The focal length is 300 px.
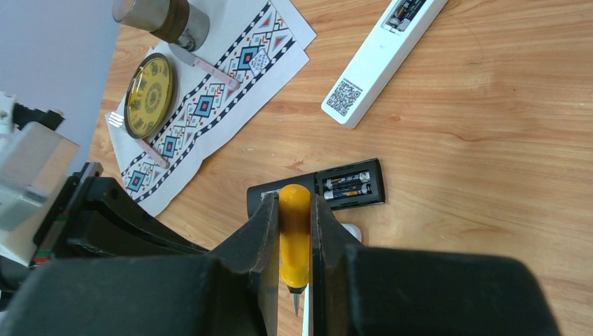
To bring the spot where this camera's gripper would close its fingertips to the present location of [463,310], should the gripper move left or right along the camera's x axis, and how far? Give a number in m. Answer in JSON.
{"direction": "right", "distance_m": 0.023}

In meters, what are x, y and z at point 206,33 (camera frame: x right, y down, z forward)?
(-0.133, -0.202, 0.456)

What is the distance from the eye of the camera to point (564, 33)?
0.657ft

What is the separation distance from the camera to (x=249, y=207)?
0.33 meters

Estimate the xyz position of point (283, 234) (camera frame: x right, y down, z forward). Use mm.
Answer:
(-5, 32, 140)

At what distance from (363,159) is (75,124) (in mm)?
714

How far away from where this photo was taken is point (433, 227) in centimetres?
23.0

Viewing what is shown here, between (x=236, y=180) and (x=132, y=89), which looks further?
(x=132, y=89)

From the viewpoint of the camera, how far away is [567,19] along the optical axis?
20.1 centimetres

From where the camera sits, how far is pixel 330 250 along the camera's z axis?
0.08 metres

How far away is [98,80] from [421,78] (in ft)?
2.46

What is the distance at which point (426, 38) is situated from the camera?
10.06 inches

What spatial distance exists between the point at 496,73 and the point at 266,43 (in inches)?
10.02

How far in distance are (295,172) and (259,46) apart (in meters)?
0.18

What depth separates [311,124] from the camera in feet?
1.03

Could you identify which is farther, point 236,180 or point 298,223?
point 236,180

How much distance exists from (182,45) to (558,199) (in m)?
0.48

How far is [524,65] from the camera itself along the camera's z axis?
211 mm

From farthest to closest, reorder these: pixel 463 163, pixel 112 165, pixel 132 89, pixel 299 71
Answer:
pixel 112 165 → pixel 132 89 → pixel 299 71 → pixel 463 163

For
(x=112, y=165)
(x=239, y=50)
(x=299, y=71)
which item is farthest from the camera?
(x=112, y=165)

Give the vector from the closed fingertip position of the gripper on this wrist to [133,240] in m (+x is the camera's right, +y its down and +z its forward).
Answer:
(-0.104, 0.033, 0.056)

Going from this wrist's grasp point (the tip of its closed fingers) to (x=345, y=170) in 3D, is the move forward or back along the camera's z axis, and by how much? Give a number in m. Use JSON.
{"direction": "forward", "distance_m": 0.120}

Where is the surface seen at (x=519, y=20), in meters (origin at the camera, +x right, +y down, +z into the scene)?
(0.165, -0.106, 0.217)

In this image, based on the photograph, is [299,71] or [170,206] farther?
[170,206]

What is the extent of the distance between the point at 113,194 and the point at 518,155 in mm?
277

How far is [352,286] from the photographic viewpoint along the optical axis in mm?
35

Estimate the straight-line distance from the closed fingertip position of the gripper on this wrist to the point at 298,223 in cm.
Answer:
1.8
